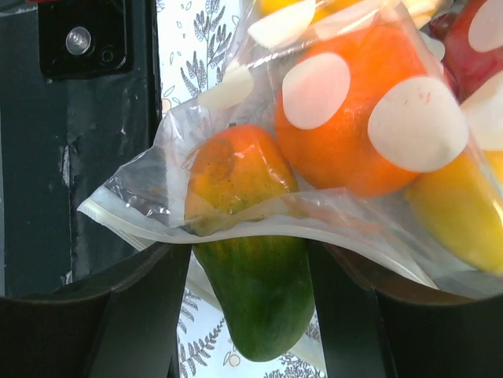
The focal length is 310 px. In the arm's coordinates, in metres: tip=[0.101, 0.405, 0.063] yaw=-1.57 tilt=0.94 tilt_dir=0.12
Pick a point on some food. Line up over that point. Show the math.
Food: pixel (259, 277)
Spot straight below the gripper: (248, 232)
Error right in the image ~ 0.008 m
Error up in the image ~ -0.017 m
Image right, in the arm's axes = (cos(yaw), sin(yaw)) = (cos(-1.57), sin(-1.57)) = (0.001, -1.000)
Image up, in the arm's axes = (-sin(yaw), cos(yaw)) = (1.000, 0.001)
Move = error right * image right + error up * image up = 0.008 * (0.001, -1.000) + (-0.017) * (1.000, 0.001) = (-0.017, -0.008) m
Target = tip + move = (0.101, 0.405) + (-0.017, -0.008) = (0.084, 0.397) m
Length of the move = sqrt((-0.017)**2 + (-0.008)**2) = 0.019 m
Already lined up (within 0.02 m)? 0.019 < 0.02, so yes
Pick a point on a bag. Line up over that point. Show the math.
Bag: pixel (332, 137)
Spot straight below the gripper: (248, 232)
Error right in the image ~ 0.037 m
Error up in the image ~ 0.037 m
Image right, in the arm's axes = (cos(yaw), sin(yaw)) = (cos(-1.57), sin(-1.57)) = (0.001, -1.000)
Image up, in the arm's axes = (-sin(yaw), cos(yaw)) = (1.000, 0.001)
Move = error right * image right + error up * image up = 0.037 * (0.001, -1.000) + 0.037 * (1.000, 0.001) = (0.037, -0.037) m
Target = tip + move = (0.101, 0.405) + (0.037, -0.037) = (0.138, 0.368) m
Length of the move = sqrt(0.037**2 + (-0.037)**2) = 0.052 m
Already lined up (within 0.02 m)? 0.052 >= 0.02, so no
